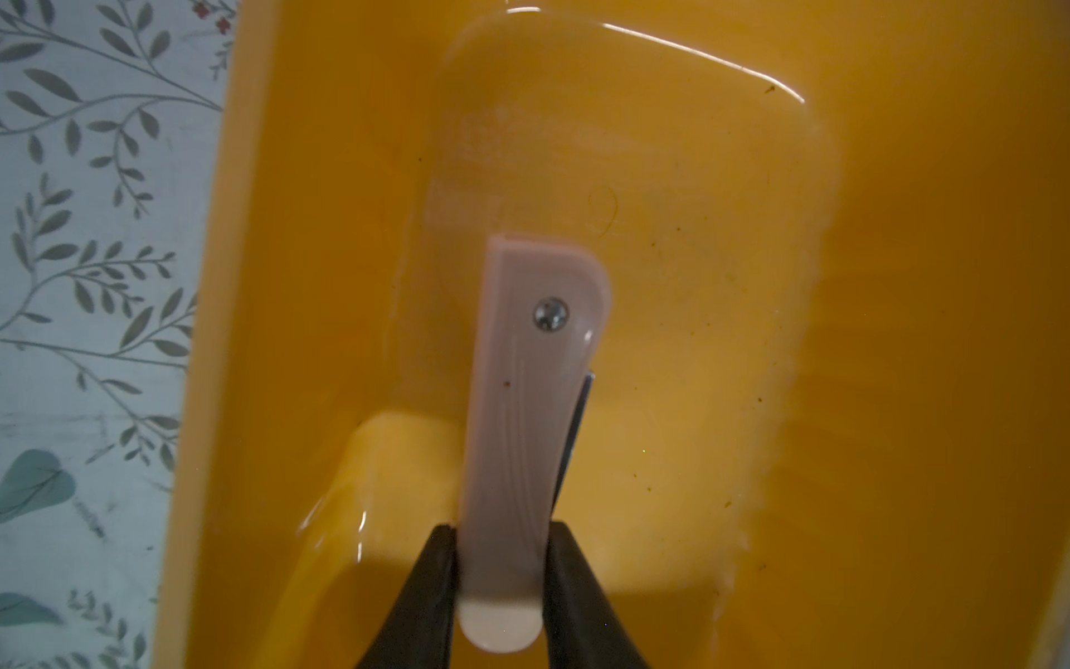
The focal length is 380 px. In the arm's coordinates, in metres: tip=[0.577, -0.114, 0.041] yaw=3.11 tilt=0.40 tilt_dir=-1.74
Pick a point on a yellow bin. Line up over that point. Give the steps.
Yellow bin: pixel (898, 348)
Going straight down, the gripper lands at: (509, 544)
Error right in the picture ≈ 0.105 m
Error up in the picture ≈ 0.046 m
Picture right, in the arm's axes = (cos(yaw), sin(yaw)) = (cos(3.11), sin(3.11)) = (-1.000, 0.032)
Picture up, in the arm's axes = (-sin(yaw), cos(yaw)) = (-0.032, -1.000)
Move = error right × picture right + error up × picture up = 0.105 × (-1.000, 0.032) + 0.046 × (-0.032, -1.000) = (-0.106, -0.043) m
Goal = tip + move = (0.577, -0.114) + (-0.106, -0.043) = (0.471, -0.157) m
Distance to move = √((-0.106)² + (-0.043)²) = 0.114 m
Lined up before moving (within 0.02 m)? 0.114 ≥ 0.02, so no
